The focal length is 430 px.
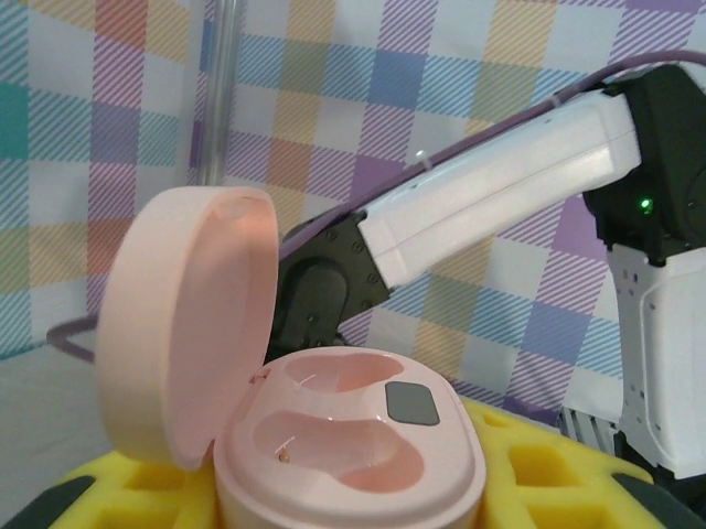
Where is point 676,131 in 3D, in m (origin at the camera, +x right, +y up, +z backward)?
(0.193, 0.079, -0.250)

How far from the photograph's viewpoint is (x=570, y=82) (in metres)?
0.640

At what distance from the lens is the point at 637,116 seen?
0.839 ft

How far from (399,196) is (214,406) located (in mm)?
210

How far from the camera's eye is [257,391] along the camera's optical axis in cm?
7.5

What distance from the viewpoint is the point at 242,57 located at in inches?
32.13

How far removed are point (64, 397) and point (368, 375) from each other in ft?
1.809

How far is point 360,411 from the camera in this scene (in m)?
0.068

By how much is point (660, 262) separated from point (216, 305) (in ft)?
1.052

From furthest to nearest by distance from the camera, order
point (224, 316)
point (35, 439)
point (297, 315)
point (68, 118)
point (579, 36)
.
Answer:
point (579, 36) → point (68, 118) → point (35, 439) → point (297, 315) → point (224, 316)

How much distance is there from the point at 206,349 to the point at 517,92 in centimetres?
72.0

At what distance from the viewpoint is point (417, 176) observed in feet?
0.913

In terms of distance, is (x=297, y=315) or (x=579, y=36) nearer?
(x=297, y=315)

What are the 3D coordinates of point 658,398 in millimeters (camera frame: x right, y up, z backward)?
(242, -103, -333)

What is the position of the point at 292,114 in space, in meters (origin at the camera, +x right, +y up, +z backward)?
(-0.100, 0.282, -0.801)

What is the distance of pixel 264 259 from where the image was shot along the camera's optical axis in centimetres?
9.4

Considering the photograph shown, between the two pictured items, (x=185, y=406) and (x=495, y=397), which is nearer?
(x=185, y=406)

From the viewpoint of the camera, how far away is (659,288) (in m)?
0.299

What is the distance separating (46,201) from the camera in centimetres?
58.5

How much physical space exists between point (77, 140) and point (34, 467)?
428 millimetres

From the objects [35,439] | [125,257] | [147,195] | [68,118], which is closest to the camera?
[125,257]

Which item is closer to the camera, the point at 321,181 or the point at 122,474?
the point at 122,474

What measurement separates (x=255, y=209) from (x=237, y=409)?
36mm
